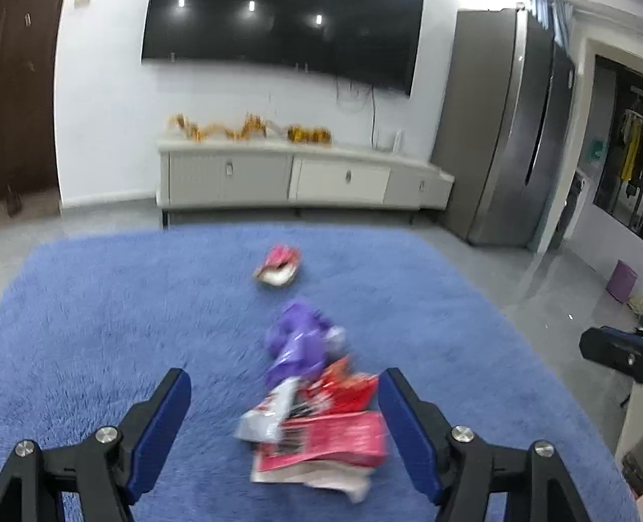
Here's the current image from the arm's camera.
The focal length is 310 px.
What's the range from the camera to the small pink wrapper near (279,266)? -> 31.1 centimeters.
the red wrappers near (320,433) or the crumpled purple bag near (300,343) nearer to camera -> The red wrappers sits closer.
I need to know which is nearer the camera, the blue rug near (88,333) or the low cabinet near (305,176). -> Should be the blue rug.
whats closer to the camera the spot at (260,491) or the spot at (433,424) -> Should be the spot at (433,424).
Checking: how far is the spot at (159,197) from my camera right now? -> 125.4 centimeters, roughly.
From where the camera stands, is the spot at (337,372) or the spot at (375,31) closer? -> The spot at (337,372) is nearer.
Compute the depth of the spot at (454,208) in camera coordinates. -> 203.6 centimeters, roughly.
